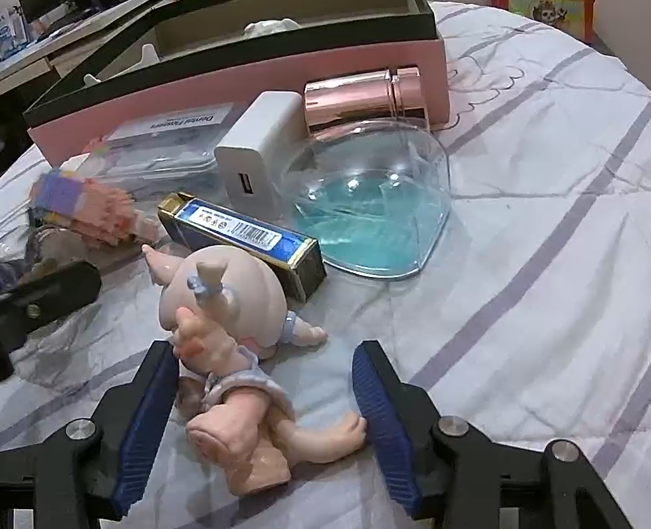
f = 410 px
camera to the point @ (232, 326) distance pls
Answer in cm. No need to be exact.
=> 10 centimeters
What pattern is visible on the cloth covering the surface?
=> The white cloth bears greyish-purple stripes.
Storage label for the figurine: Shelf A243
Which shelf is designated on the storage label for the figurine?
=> Shelf A243
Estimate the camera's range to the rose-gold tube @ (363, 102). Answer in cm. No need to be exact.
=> 16 centimeters
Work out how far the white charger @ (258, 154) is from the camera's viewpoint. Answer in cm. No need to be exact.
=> 15 centimeters
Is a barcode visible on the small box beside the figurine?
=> Yes, a barcode is visible on the small box.
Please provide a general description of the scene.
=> A small doll-like figurine lies between the gripper's black jaws with blue pads, on a white cloth with greyish-purple stripes. Behind it are a small box with a barcode, a white charger, a clear container with a teal base, a shiny rose-gold cylinder and a clear plastic case. A large pink box with a dark rim stands at the back.
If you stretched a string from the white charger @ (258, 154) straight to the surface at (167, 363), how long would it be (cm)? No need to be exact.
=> 9 centimeters
